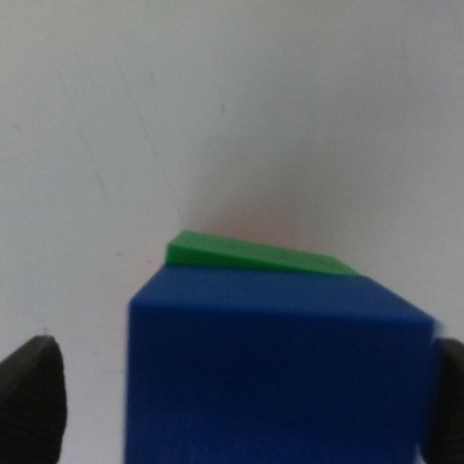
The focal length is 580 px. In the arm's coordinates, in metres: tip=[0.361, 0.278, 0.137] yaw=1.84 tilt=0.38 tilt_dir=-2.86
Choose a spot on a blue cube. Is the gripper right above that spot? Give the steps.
Blue cube: at (279, 375)
Where the gripper would land: (233, 382)
Offset right in the picture ~ 0.011 m
Offset up in the picture ~ 0.001 m
Picture right, in the arm's axes = (cos(yaw), sin(yaw)) = (cos(1.84), sin(1.84)) = (-0.266, 0.964)
Picture up, in the arm's axes = (-sin(yaw), cos(yaw)) = (-0.964, -0.266)
Move = offset right * picture right + offset up * picture up = 0.011 * (-0.266, 0.964) + 0.001 * (-0.964, -0.266) = (-0.004, 0.010) m
Target = tip + move = (0.361, 0.278) + (-0.004, 0.010) = (0.357, 0.288) m
Length of the move = sqrt((-0.004)**2 + 0.010**2) = 0.011 m
Lined up (within 0.02 m)? 0.011 < 0.02, so yes
